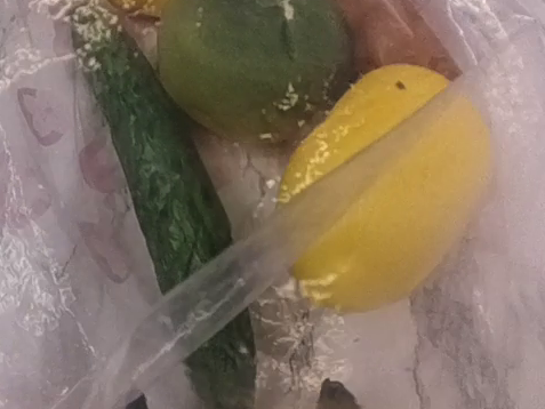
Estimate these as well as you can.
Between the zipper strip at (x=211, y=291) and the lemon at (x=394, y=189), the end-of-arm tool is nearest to the zipper strip.
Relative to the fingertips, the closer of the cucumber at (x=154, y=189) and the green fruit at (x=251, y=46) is the cucumber.
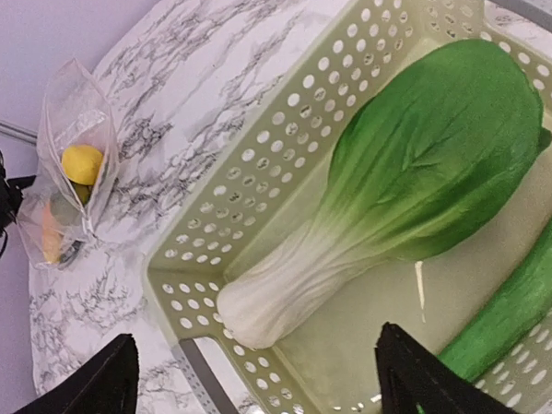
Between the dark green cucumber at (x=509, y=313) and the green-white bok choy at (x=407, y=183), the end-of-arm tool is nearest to the green-white bok choy.
